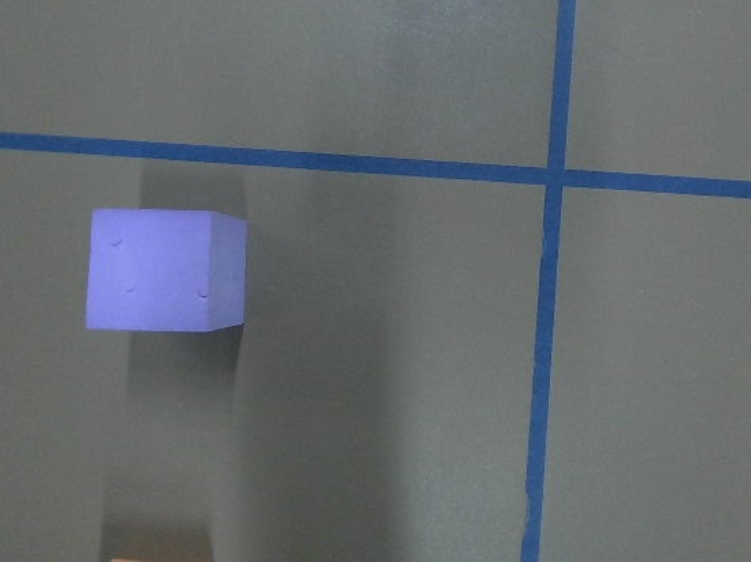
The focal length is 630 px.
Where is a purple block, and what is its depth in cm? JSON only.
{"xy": [166, 266], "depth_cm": 31.0}
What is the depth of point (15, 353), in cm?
37.1
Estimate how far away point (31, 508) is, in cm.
36.5
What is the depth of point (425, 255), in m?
0.367
